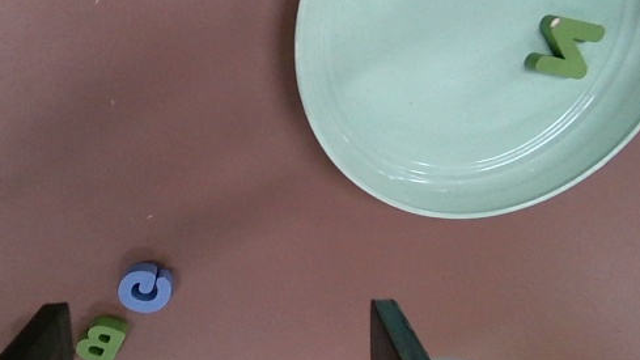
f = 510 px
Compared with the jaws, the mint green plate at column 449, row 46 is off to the right.
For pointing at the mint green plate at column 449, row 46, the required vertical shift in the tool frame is up.
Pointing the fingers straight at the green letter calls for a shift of 17.2 centimeters to the right and 8.7 centimeters up.
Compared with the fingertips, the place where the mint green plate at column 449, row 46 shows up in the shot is higher.
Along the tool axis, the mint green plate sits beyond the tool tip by 11.0 centimeters.
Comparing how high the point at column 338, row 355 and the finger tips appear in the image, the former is lower.
